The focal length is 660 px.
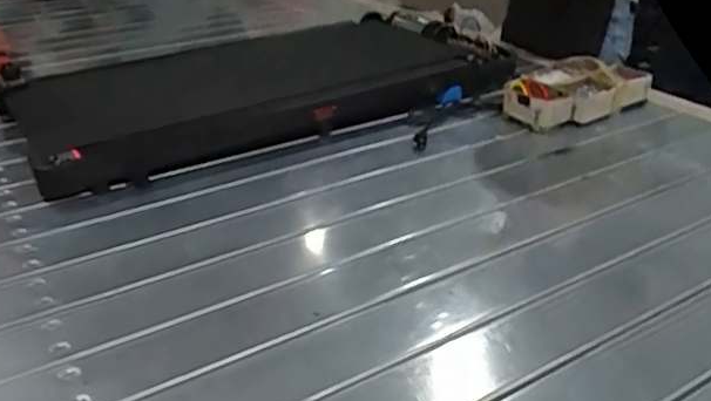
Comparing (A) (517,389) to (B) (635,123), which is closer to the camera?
(A) (517,389)

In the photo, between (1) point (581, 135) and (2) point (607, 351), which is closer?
(2) point (607, 351)

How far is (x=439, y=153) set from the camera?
128.4 centimetres

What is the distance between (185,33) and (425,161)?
47.30 inches

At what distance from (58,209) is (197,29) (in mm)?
1168

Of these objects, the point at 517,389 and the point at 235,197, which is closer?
the point at 517,389

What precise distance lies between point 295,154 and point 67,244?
0.465m

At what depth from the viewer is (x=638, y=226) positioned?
3.338ft

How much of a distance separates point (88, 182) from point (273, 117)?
365mm

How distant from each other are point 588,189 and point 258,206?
0.555m

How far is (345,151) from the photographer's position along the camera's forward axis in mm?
1313

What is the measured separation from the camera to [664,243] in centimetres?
98.4

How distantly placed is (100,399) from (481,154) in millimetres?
812

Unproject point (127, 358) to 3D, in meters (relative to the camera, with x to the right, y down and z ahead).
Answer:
(-0.259, 0.179, 0.751)

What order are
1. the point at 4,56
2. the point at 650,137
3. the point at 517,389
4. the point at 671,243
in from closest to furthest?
1. the point at 517,389
2. the point at 671,243
3. the point at 650,137
4. the point at 4,56

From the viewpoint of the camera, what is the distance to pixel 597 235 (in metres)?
0.988

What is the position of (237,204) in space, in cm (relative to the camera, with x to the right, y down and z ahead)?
(-19.4, 0.7, 108.8)

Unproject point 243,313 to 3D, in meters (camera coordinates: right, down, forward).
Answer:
(-0.141, 0.142, 0.829)

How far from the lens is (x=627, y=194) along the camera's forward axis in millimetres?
1105

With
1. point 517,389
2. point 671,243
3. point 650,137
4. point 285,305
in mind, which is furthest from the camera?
point 650,137

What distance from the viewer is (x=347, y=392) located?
71.0 cm

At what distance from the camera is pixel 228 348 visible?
76.2cm

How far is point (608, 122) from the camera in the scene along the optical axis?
140.4cm
